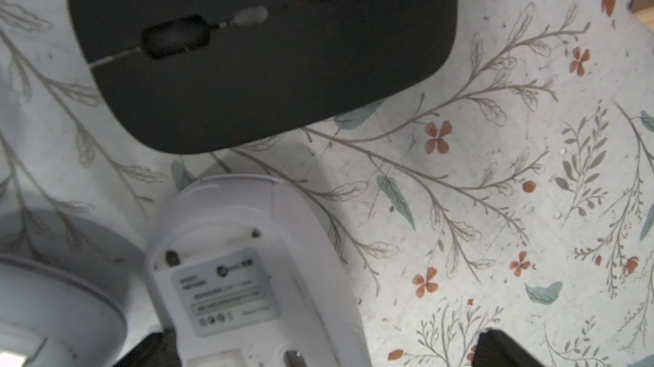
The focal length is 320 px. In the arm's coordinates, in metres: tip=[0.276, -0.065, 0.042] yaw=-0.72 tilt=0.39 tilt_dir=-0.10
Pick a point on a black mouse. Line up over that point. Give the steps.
Black mouse: pixel (261, 17)
Going straight down, the gripper lands at: (321, 346)
Error right in the image: about -0.013 m
Error up in the image: about 0.087 m
Image right, in the arm's axes = (cos(yaw), sin(yaw)) = (cos(-0.72), sin(-0.72)) = (0.752, -0.659)
Image up, in the arm's axes = (-sin(yaw), cos(yaw)) = (0.659, 0.752)
Move = error right * image right + error up * image up = -0.013 * (0.752, -0.659) + 0.087 * (0.659, 0.752) = (0.048, 0.074) m
New position = tip + move = (0.276, -0.065) + (0.048, 0.074) = (0.324, 0.009) m
Length of the move = sqrt(0.048^2 + 0.074^2) = 0.088 m
Already lined up (within 0.02 m)? 0.088 >= 0.02, so no
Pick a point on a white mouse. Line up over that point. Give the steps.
White mouse: pixel (256, 305)
Going straight down, the gripper lands at: (321, 346)
Error right in the image: about -0.018 m
Error up in the image: about 0.016 m
Image right, in the arm's axes = (cos(yaw), sin(yaw)) = (cos(-0.72), sin(-0.72)) = (0.752, -0.659)
Image up, in the arm's axes = (-sin(yaw), cos(yaw)) = (0.659, 0.752)
Move = error right * image right + error up * image up = -0.018 * (0.752, -0.659) + 0.016 * (0.659, 0.752) = (-0.003, 0.024) m
New position = tip + move = (0.276, -0.065) + (-0.003, 0.024) = (0.273, -0.041) m
Length of the move = sqrt((-0.003)^2 + 0.024^2) = 0.024 m
Already lined up (within 0.02 m)? 0.024 >= 0.02, so no
